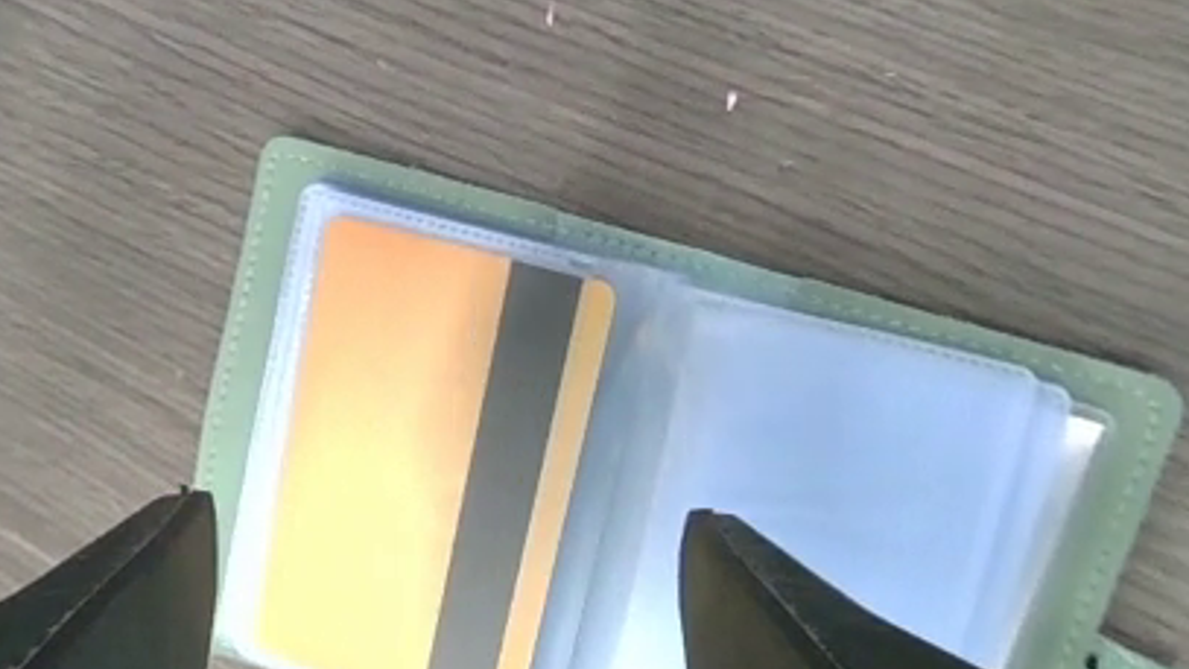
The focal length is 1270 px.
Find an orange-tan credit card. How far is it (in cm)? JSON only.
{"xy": [457, 334], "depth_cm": 22.2}
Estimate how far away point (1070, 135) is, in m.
0.189
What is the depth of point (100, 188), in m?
0.256
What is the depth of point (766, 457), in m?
0.204
